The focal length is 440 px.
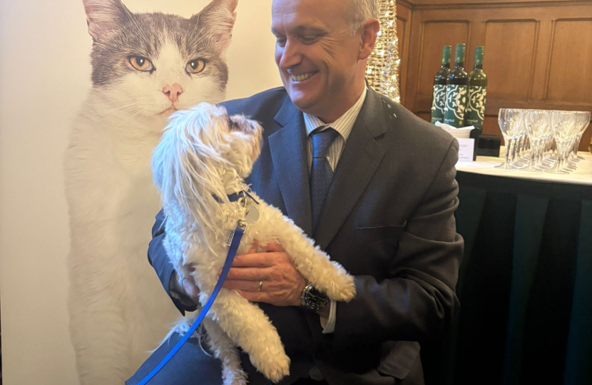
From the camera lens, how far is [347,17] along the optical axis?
1.31 meters

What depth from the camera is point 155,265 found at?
4.55 feet

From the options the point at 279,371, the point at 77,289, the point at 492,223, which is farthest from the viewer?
the point at 492,223

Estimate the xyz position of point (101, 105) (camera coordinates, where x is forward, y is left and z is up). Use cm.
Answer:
(149, 65, 29)

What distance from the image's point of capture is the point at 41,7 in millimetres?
1285

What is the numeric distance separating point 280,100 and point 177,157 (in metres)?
0.62

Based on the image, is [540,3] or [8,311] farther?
[540,3]

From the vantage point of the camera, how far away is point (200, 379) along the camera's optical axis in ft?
4.30

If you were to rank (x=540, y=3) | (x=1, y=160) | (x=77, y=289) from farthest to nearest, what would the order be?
(x=540, y=3)
(x=77, y=289)
(x=1, y=160)

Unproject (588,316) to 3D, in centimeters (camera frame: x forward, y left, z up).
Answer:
(164, -108, -46)

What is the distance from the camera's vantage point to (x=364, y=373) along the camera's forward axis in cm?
129

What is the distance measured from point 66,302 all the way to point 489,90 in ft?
14.6

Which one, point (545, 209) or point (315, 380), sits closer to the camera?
point (315, 380)

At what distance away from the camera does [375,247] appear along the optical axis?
131 centimetres

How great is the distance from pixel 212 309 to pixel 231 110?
709mm

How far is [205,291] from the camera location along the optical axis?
44.3 inches

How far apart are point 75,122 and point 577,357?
77.2 inches

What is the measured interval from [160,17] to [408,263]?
119cm

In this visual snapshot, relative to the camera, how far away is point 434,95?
2.55 meters

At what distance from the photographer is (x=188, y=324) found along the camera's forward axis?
4.50 ft

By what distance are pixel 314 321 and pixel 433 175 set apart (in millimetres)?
548

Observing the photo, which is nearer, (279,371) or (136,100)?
(279,371)

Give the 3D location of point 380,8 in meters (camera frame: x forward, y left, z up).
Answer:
(2.35, -0.45, 0.97)
